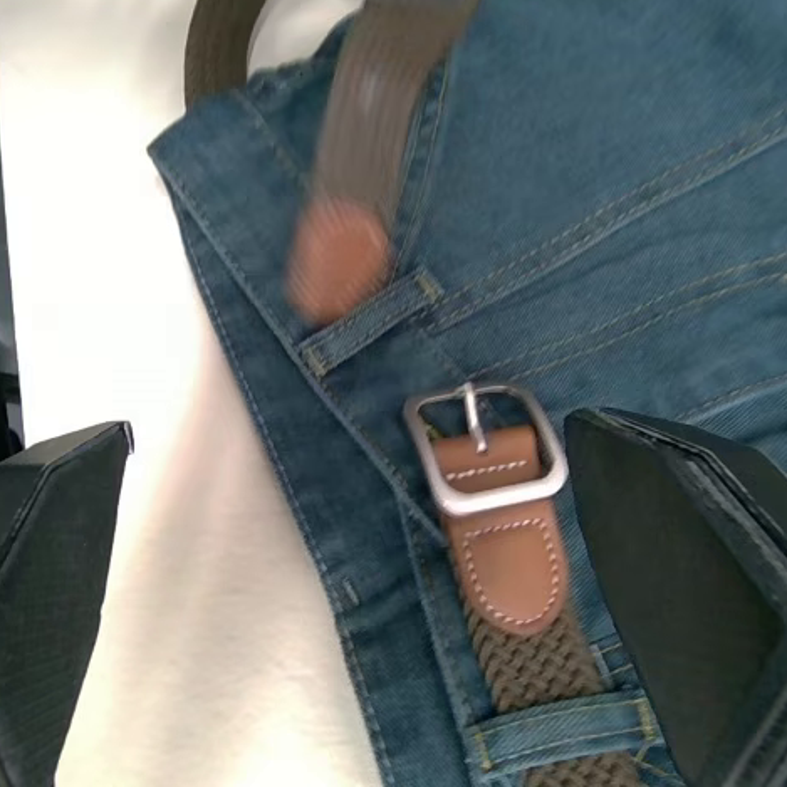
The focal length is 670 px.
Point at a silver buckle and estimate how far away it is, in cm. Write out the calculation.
Position in the image: (455, 502)
Opposite edges: (421, 462), (553, 428)
Apparent span = √((553 - 421)² + (462 - 428)²) = 136 px
True span ≈ 3.8 cm
Distance = focal length · true span / apparent span = 670 · 3.8 / 136 = 18.7 cm
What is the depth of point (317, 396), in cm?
22.4
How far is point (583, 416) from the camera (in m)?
0.097
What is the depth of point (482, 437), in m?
0.186
